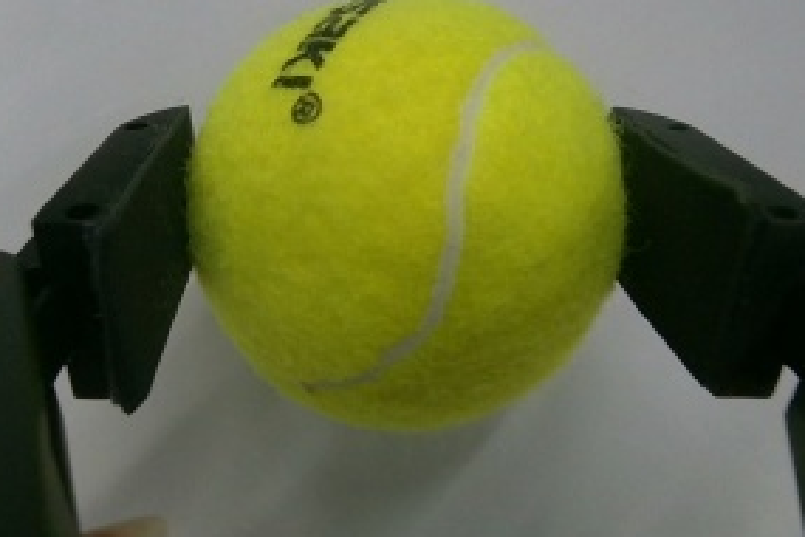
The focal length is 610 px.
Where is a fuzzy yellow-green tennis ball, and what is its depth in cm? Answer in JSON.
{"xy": [405, 187], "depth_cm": 7.7}
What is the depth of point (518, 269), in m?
0.08
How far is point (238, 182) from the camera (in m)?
0.09
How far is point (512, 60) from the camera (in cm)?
8.5
